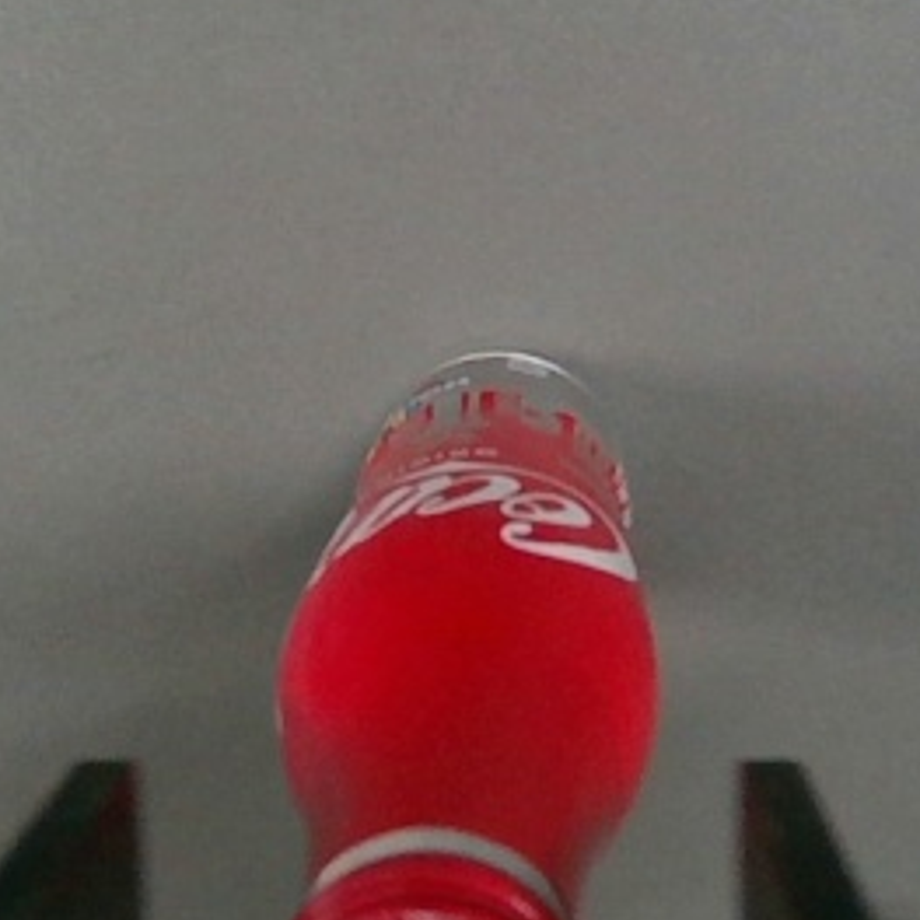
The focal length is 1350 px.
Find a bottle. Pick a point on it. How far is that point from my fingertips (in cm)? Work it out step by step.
Where the fingertips would meet: at (420, 811), depth ≈ 15.5 cm
Bottle: at (470, 680), depth ≈ 15.6 cm
Ahead = object depth - fingertip depth = 15.6 - 15.5 = 0.1 cm
Right of the fingertips ≈ 0.6 cm
Down from the fingertips ≈ -1.5 cm
Distance = √(ahead² + right² + down²) = √(0.1² + 0.6² + (-1.5)²) = 1.6 cm
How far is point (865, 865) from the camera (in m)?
0.306
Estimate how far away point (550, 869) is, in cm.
13.7
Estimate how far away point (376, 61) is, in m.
0.276
